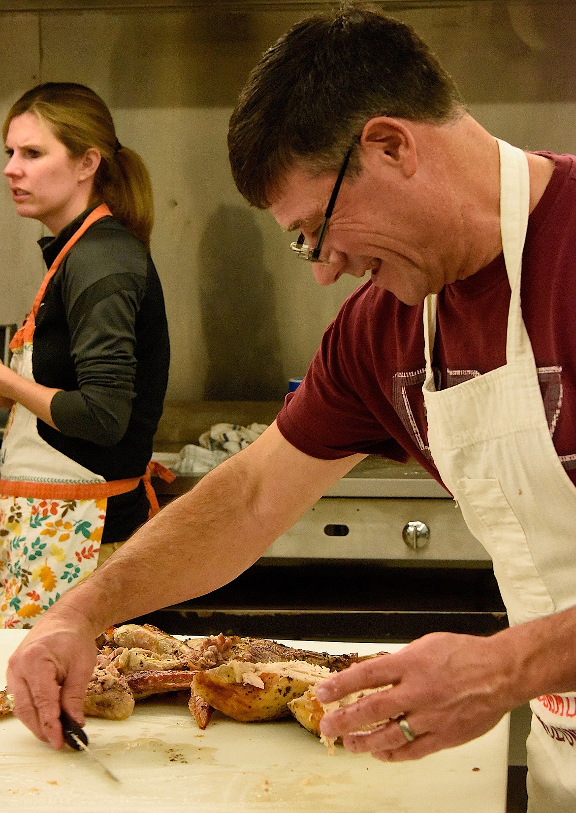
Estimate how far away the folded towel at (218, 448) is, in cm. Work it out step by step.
Edges: (175, 474), (256, 423)
Real size ≈ 35.1 cm
Size in pixels = √((256 - 175)² + (474 - 423)²) = 96 px
Focal length ≈ 860 px
Depth = focal length × real size / size in pixels = 860 × 35.1 / 96 = 314.4 cm
